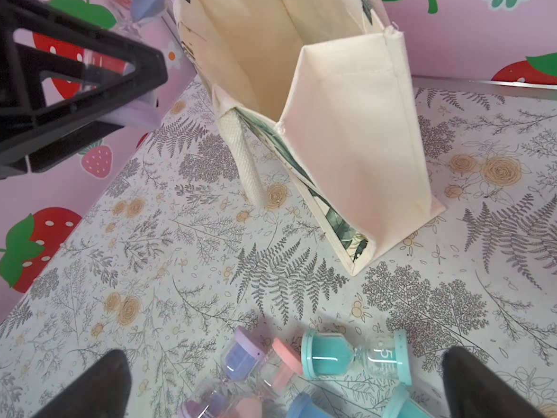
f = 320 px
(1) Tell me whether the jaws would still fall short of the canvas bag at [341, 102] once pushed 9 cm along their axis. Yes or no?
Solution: yes
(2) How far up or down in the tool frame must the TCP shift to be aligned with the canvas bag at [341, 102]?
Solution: It's 3.4 cm up in the gripper's frame.
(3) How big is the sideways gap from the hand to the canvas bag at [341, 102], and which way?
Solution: For the canvas bag at [341, 102]: 4.2 cm right.
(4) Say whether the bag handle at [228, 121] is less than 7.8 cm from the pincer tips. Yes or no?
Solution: no
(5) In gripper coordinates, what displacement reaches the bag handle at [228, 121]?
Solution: You'd move 4.2 cm left, 2.6 cm up and 16.0 cm forward.
